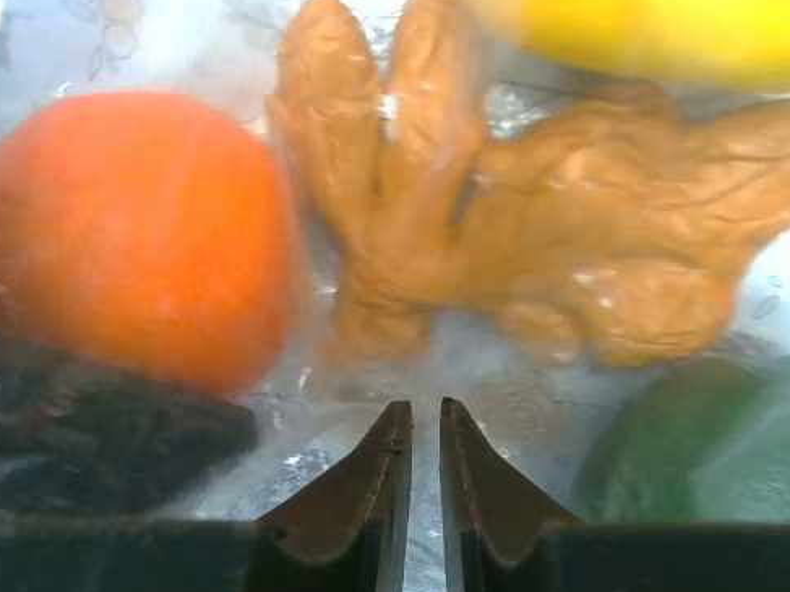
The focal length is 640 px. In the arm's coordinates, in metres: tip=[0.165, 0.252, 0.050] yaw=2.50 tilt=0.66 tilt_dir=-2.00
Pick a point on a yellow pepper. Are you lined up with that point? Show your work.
Yellow pepper: pixel (774, 15)
Where the gripper would land, going straight down: (446, 372)
Gap right in the picture ≈ 0.062 m
Gap up in the picture ≈ 0.080 m
Picture right, in the arm's axes = (cos(yaw), sin(yaw)) = (cos(2.50), sin(2.50)) = (-0.801, 0.598)
Picture up, in the arm's axes = (-sin(yaw), cos(yaw)) = (-0.598, -0.801)
Move = gap right · picture right + gap up · picture up = 0.062 · (-0.801, 0.598) + 0.080 · (-0.598, -0.801) = (-0.098, -0.027) m
Target = tip + move = (0.165, 0.252) + (-0.098, -0.027) = (0.067, 0.225) m
Length of the move = √((-0.098)² + (-0.027)²) = 0.102 m
Lined up (within 0.02 m)? 0.102 ≥ 0.02, so no
